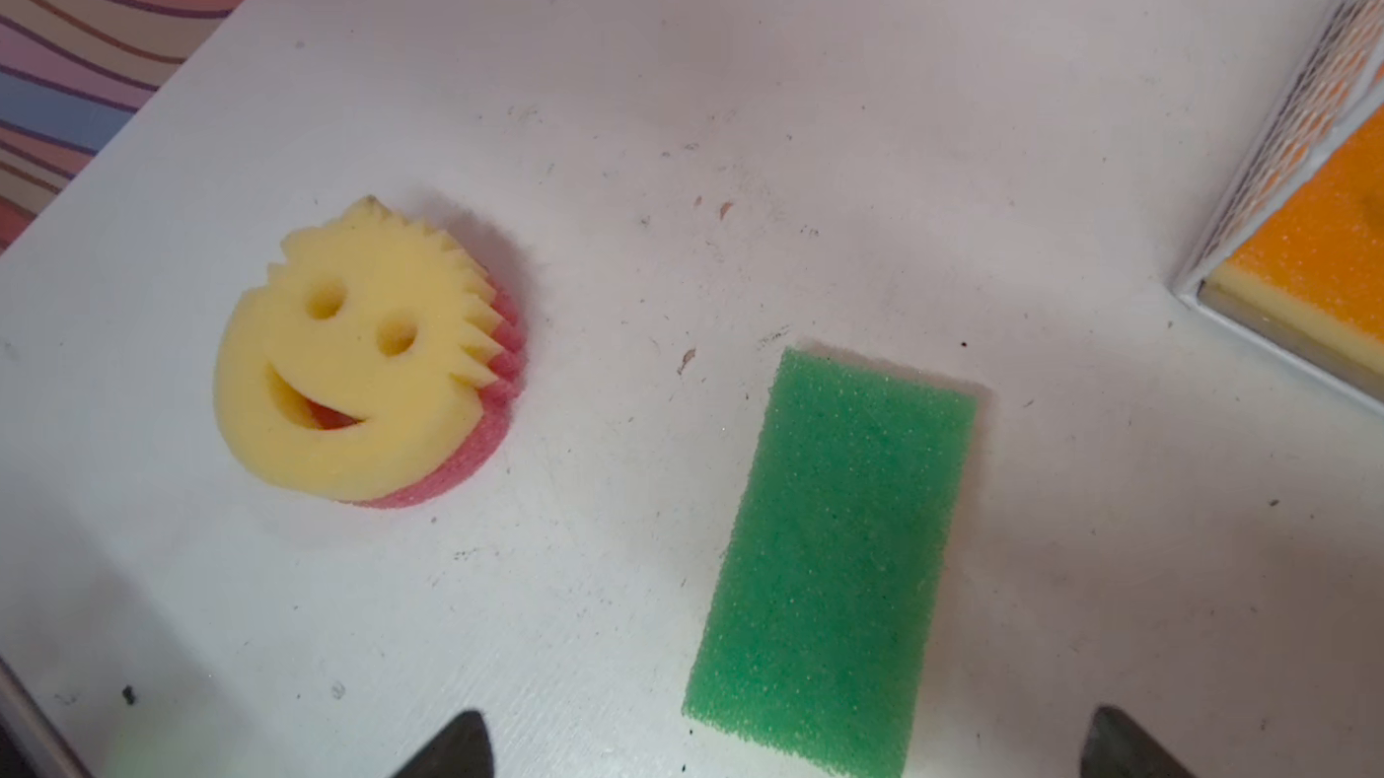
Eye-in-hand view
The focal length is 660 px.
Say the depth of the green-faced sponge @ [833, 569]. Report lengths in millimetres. about 212 mm
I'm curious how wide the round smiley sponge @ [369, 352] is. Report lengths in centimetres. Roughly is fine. about 10 cm
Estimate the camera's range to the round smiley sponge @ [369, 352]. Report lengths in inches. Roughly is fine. about 9 in
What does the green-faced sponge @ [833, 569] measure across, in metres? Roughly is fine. about 0.07 m
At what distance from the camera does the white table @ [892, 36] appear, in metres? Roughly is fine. about 0.30 m
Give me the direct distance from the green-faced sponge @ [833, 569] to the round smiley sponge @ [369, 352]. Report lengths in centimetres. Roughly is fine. about 18 cm
